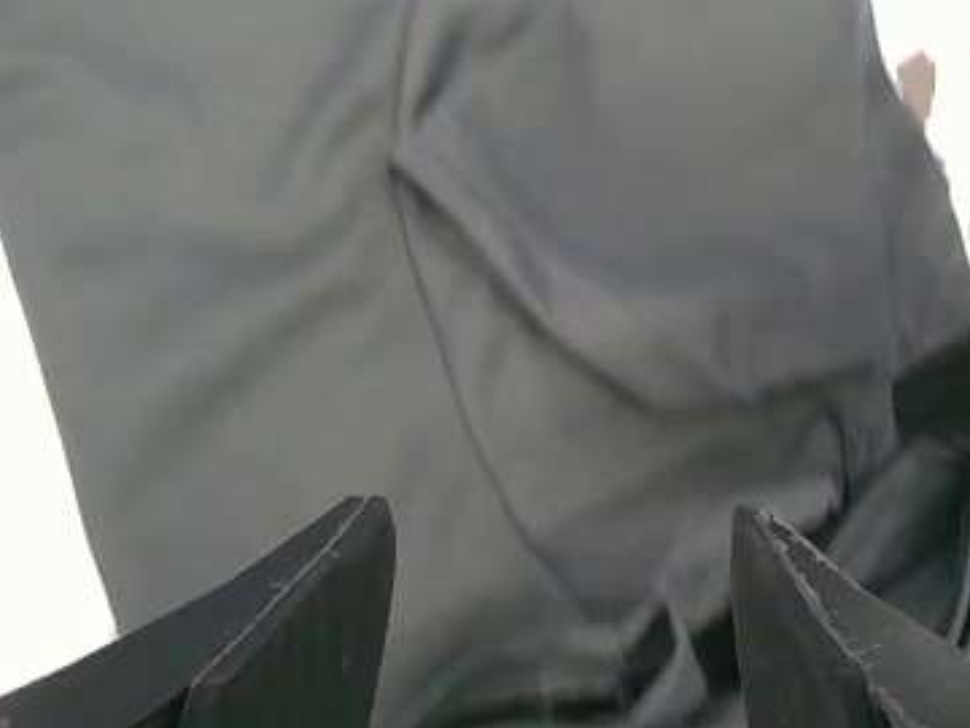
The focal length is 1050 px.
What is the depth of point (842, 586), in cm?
10.8
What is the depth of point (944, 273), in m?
0.308
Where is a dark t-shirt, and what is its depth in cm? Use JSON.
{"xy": [472, 173], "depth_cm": 27.1}
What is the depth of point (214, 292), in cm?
24.7
